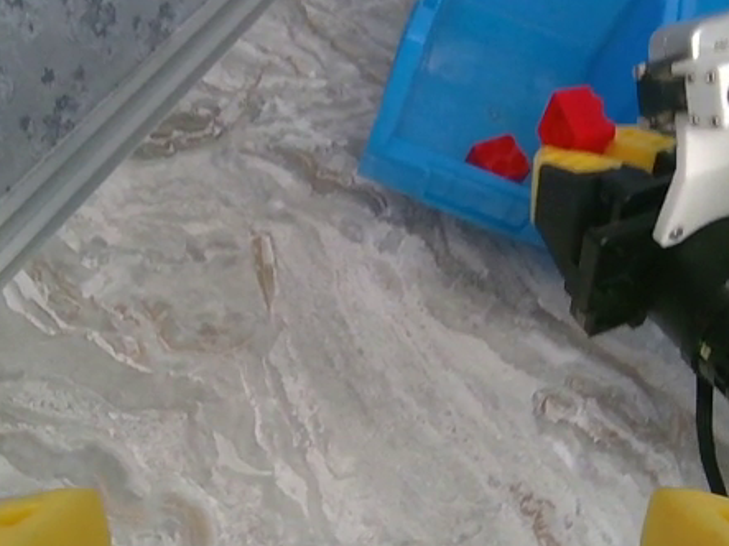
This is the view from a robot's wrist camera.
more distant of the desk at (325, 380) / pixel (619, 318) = the desk at (325, 380)
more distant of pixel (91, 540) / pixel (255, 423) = pixel (255, 423)
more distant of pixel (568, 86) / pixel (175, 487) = pixel (568, 86)
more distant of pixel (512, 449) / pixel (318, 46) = pixel (318, 46)
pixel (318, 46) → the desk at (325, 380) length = 10 inches
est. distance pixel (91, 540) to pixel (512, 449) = 13 inches
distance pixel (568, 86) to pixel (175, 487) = 16 inches
